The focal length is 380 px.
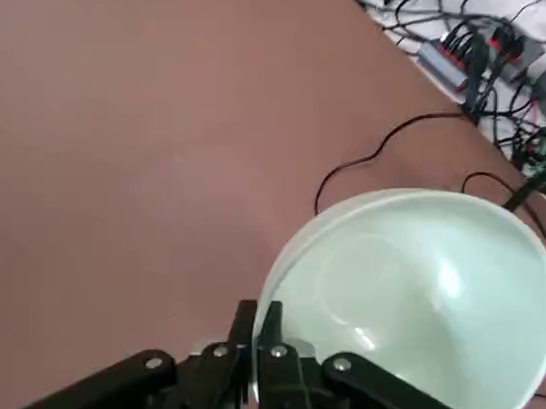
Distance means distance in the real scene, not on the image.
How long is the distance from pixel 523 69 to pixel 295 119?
36.5 cm

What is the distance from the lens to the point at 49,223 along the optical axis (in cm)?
48.0

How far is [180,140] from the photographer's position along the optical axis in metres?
0.536

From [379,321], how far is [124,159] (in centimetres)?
42.5

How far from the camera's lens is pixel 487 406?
165mm

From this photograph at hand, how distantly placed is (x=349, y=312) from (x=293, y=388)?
12.9 centimetres

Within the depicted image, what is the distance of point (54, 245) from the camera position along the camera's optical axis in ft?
1.534

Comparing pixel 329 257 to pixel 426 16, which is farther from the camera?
pixel 426 16

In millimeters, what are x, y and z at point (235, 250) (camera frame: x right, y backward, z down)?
(-45, -465, 55)

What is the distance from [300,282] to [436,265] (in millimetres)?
71

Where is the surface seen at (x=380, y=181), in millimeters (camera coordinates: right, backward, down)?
(144, -508, -31)

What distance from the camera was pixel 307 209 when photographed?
0.488 m

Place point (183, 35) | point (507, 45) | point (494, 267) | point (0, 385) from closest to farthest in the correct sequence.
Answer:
1. point (494, 267)
2. point (0, 385)
3. point (507, 45)
4. point (183, 35)

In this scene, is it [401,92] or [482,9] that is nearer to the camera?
[401,92]

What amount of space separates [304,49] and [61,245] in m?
0.457

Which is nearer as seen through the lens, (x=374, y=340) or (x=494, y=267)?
(x=494, y=267)

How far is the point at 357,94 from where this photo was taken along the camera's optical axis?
57.5 cm

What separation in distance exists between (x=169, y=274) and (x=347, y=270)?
11.74 inches

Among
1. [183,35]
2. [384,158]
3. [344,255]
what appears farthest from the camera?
[183,35]

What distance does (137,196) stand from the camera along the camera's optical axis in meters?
0.497

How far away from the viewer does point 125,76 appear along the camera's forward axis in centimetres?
58.9

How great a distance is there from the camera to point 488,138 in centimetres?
54.2

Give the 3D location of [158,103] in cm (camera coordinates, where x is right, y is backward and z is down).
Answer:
(-16.8, -56.5, -14.9)
